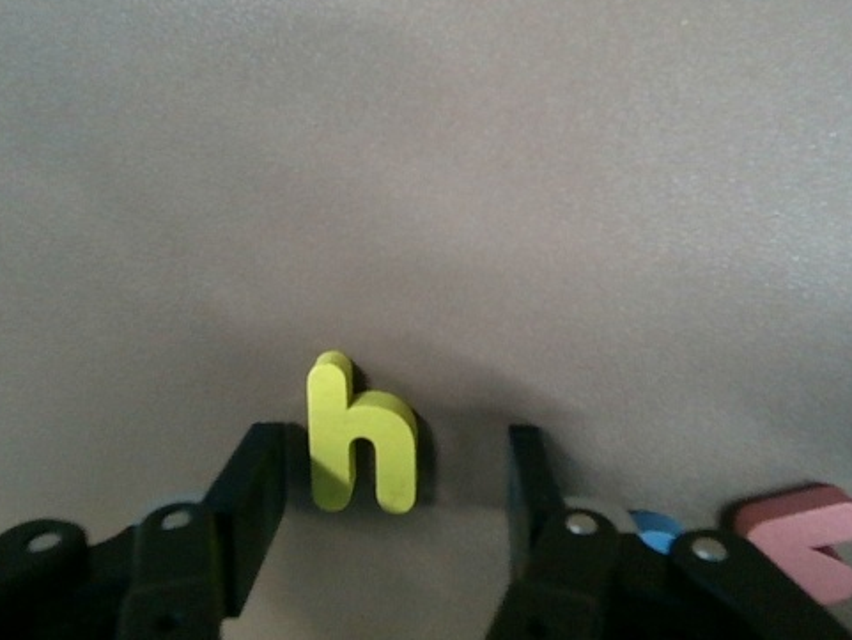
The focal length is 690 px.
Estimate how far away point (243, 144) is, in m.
0.148
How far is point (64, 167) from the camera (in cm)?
15.1
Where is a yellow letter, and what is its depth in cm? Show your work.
Location: (378, 417)
Endpoints: (309, 432), (415, 432)
Apparent span = 415 - 309 = 106 px
Real span ≈ 2.3 cm
Distance = focal length × real span / apparent span = 690 × 2.3 / 106 = 15.0 cm
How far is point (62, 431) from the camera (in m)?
0.159
